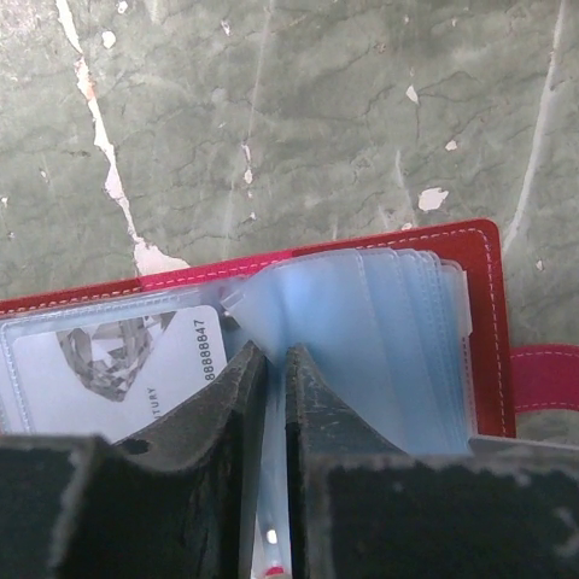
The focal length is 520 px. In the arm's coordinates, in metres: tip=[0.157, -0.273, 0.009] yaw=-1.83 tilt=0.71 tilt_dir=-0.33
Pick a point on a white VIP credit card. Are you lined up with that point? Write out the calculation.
White VIP credit card: at (105, 374)
Where the gripper would land if it went straight down: (276, 348)
Offset right in the picture ≈ -0.050 m
Offset up in the picture ≈ -0.008 m
Picture right, in the arm's axes = (cos(yaw), sin(yaw)) = (cos(-1.83), sin(-1.83)) = (-0.256, -0.967)
Picture up, in the arm's axes = (-sin(yaw), cos(yaw)) = (0.967, -0.256)
Move = offset right × picture right + offset up × picture up = -0.050 × (-0.256, -0.967) + (-0.008) × (0.967, -0.256) = (0.005, 0.050) m
Goal = tip + move = (0.157, -0.273) + (0.005, 0.050) = (0.162, -0.223) m
Distance to move = √(0.005² + 0.050²) = 0.050 m
Lined up (within 0.02 m)? 0.050 ≥ 0.02, so no
